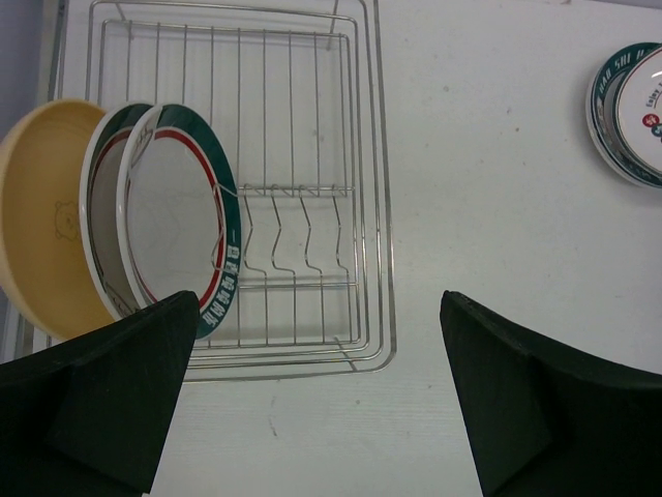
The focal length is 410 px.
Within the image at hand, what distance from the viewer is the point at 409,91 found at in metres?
0.511

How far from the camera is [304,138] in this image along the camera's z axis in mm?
483

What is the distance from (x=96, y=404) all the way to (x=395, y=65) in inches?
20.57

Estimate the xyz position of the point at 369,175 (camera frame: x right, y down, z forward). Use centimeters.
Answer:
(4.3, -9.5, 48.8)

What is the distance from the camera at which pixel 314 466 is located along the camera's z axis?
17.14 inches

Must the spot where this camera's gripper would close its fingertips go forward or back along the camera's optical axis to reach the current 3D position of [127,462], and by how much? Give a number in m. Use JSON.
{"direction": "back", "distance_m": 0.050}

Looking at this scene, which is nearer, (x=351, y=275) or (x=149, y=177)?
(x=149, y=177)

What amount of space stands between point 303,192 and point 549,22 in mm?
425

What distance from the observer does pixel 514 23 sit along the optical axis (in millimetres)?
546

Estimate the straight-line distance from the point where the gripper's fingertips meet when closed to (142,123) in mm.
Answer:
205

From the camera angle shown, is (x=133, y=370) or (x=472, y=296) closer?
(x=133, y=370)

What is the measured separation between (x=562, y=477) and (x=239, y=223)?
40.2 centimetres

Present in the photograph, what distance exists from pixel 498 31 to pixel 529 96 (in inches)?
3.90

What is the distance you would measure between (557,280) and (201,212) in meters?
0.430

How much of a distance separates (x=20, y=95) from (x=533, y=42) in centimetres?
63.6

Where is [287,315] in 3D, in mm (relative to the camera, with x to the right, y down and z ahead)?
(-52, 68, 452)

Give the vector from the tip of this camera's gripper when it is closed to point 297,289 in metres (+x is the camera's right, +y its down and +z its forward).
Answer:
(-0.035, 0.024, 0.308)

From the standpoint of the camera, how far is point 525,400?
8.6 centimetres

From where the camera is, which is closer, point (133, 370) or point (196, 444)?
point (133, 370)

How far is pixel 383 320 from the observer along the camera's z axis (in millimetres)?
467

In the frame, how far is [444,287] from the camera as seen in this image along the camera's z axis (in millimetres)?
482

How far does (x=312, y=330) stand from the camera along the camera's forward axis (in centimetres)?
45.4

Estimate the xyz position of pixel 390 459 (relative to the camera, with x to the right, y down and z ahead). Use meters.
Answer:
(0.063, 0.228, 0.447)

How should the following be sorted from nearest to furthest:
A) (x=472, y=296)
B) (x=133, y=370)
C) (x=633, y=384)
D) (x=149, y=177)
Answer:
(x=633, y=384)
(x=133, y=370)
(x=149, y=177)
(x=472, y=296)

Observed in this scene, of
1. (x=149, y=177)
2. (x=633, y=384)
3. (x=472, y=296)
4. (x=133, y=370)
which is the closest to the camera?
(x=633, y=384)

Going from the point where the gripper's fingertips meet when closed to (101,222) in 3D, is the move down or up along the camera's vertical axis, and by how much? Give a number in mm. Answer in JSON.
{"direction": "up", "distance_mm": 37}

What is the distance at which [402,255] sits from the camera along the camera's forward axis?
481mm
